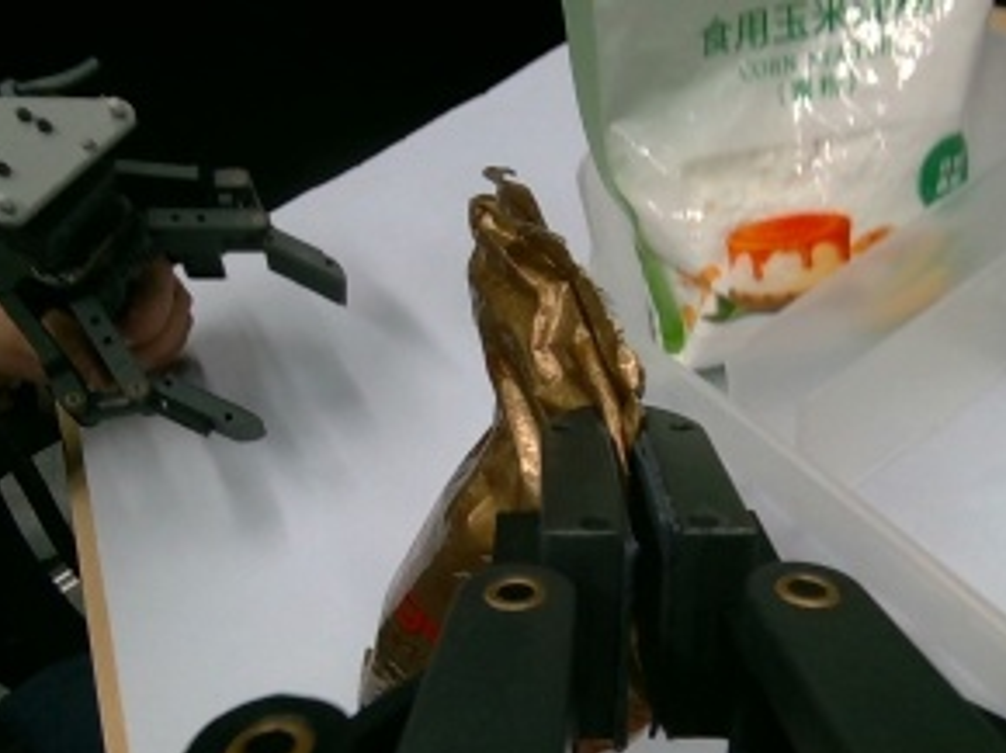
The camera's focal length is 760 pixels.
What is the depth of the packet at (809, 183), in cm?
25.3
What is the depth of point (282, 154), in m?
1.038
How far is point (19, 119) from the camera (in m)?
0.259
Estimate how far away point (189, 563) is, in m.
0.316
